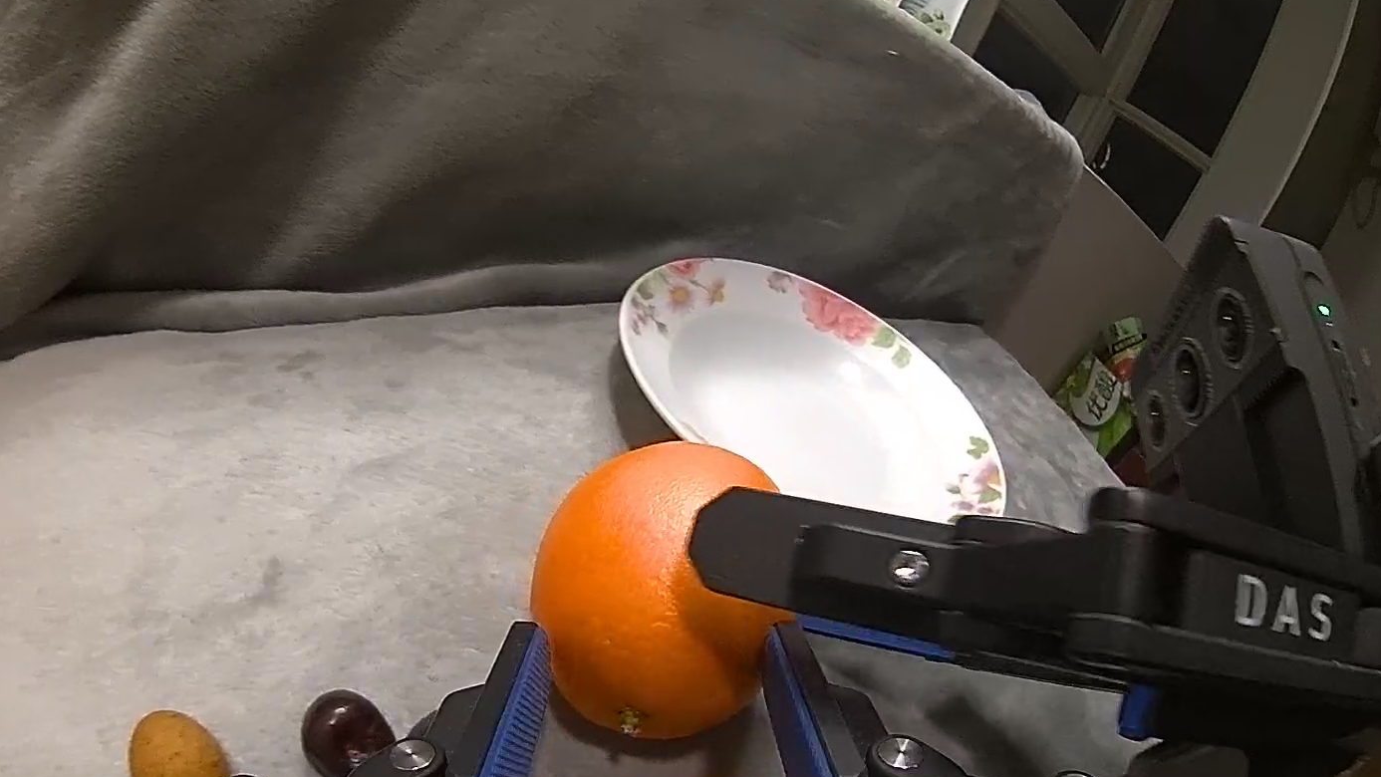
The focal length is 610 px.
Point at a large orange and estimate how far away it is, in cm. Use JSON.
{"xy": [644, 590], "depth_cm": 11.5}
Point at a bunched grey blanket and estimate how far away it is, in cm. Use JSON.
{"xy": [369, 67], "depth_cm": 16.6}
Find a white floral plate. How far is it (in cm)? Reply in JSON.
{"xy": [879, 337], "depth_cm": 30.2}
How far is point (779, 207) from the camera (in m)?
0.302
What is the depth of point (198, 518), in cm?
14.1
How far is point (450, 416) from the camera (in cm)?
20.2
